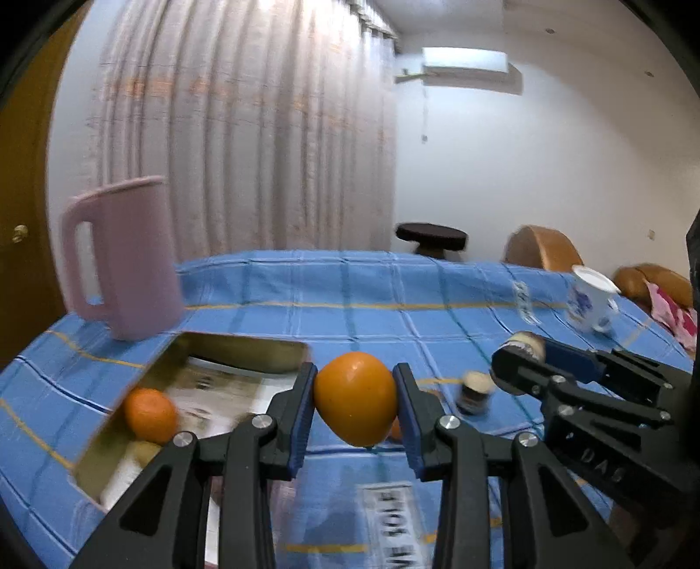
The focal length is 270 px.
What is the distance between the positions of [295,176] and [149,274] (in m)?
1.18

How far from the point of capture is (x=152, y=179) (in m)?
0.24

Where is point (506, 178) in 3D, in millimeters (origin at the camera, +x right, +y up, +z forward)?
(1438, 1156, 2032)

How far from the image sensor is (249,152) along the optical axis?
1029 millimetres

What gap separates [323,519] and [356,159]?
7.035ft

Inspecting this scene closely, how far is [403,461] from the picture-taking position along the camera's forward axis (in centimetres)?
17.4

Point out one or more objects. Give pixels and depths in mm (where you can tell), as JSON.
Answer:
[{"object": "open metal tin", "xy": [245, 350], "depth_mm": 245}, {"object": "pink pitcher", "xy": [122, 258]}]

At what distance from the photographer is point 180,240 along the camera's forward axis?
88.2cm

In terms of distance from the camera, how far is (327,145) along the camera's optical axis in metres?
1.49

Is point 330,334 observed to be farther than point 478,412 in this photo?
Yes

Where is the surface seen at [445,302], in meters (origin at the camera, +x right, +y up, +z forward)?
(0.144, -0.001, 0.404)

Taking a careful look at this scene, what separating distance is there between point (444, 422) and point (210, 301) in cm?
40.2

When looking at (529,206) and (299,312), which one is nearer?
(299,312)

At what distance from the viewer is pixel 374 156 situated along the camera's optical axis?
80.54 inches

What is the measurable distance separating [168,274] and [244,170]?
96.0 cm

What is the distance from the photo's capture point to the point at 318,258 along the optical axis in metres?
0.42

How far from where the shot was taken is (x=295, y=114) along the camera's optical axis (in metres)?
1.12

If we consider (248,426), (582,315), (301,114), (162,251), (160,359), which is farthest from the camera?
(301,114)
